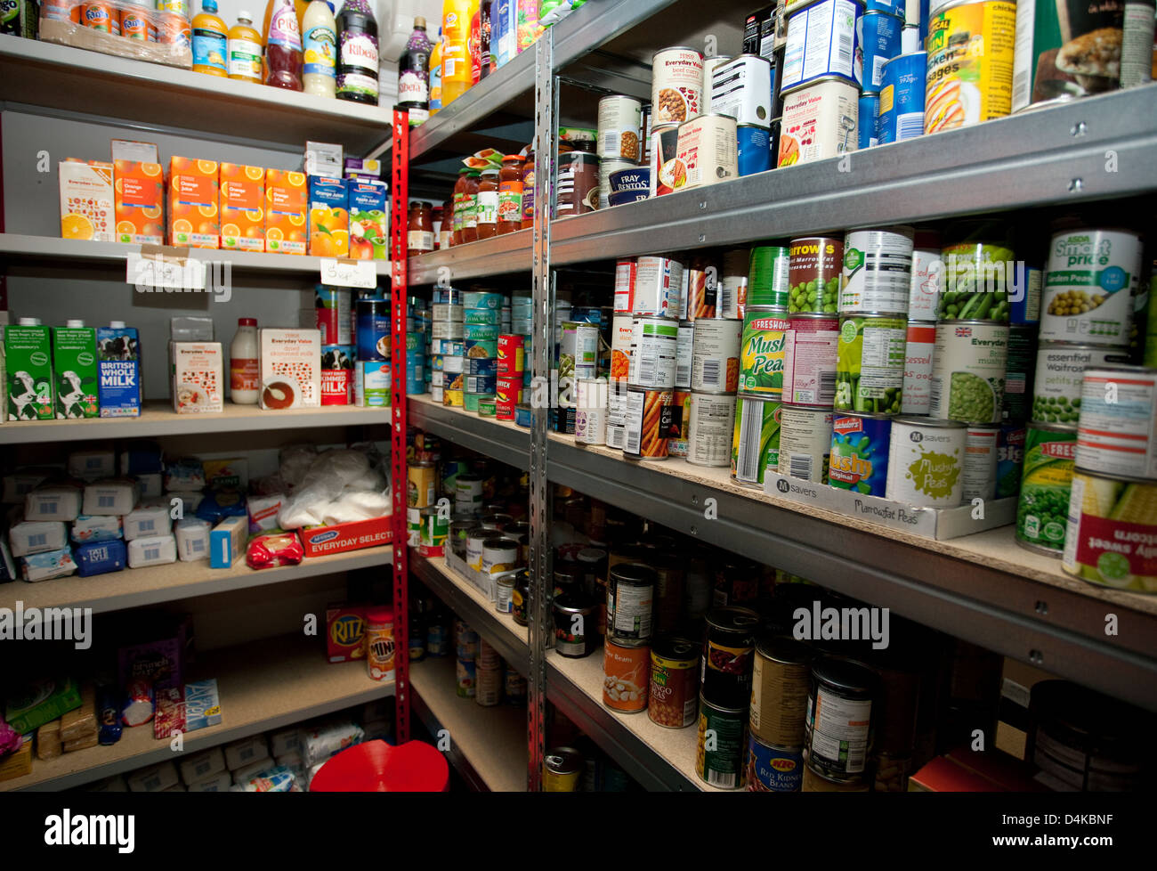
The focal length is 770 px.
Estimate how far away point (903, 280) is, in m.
0.80
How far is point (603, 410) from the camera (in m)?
1.18
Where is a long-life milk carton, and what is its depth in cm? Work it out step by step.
Location: (118, 370)
Endpoints: (116, 322), (122, 416)
Apparent size = sqrt((122 - 116)**2 + (416 - 322)**2) = 94 px
Physical size ~ 19.5 cm
Depth = focal length * physical size / apparent size = 770 * 19.5 / 94 = 159.7 cm
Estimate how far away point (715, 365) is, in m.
1.03
